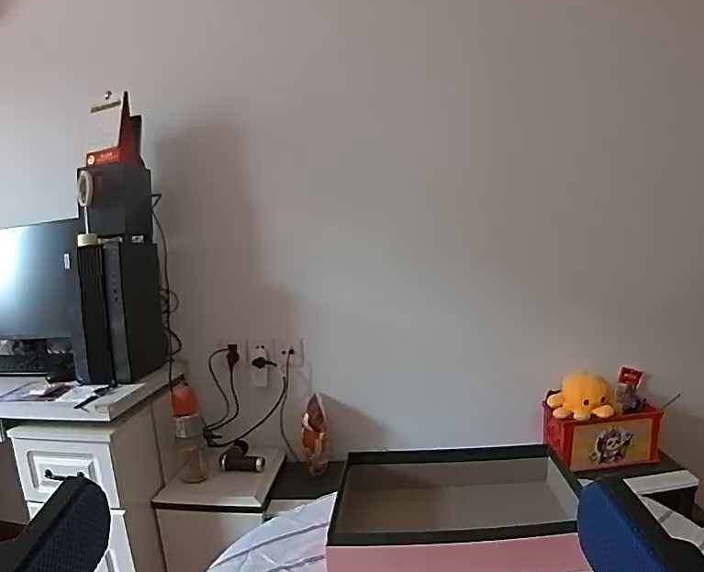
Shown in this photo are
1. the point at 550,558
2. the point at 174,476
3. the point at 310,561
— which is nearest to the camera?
the point at 550,558

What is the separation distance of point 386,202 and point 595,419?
849mm

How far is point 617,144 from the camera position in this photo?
159.0cm

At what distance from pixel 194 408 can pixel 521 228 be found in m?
1.051

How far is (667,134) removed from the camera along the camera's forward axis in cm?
158.0

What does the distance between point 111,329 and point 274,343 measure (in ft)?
1.631

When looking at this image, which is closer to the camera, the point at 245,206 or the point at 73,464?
the point at 73,464

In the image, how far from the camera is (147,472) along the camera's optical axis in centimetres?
130.5

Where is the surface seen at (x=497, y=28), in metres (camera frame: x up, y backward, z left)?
(0.805, -1.595, -0.452)

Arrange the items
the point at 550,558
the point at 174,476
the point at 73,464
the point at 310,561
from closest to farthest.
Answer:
the point at 550,558, the point at 310,561, the point at 73,464, the point at 174,476

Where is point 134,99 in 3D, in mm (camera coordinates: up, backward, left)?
(603, -1651, 690)

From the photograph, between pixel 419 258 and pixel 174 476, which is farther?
pixel 419 258

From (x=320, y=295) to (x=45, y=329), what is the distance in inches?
33.12

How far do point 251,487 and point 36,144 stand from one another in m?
1.330

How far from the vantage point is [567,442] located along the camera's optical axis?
1.423 m

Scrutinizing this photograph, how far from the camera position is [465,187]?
161.5 cm

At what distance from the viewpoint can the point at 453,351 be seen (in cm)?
163.1

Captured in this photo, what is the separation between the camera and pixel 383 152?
1621 millimetres

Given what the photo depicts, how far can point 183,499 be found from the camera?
1.318 metres

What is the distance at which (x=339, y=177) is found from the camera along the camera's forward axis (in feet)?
5.342

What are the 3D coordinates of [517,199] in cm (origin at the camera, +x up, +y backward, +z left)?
(25.7, -160.9, -48.6)

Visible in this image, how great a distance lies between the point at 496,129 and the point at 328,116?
19.63 inches

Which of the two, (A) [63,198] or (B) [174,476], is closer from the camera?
(B) [174,476]
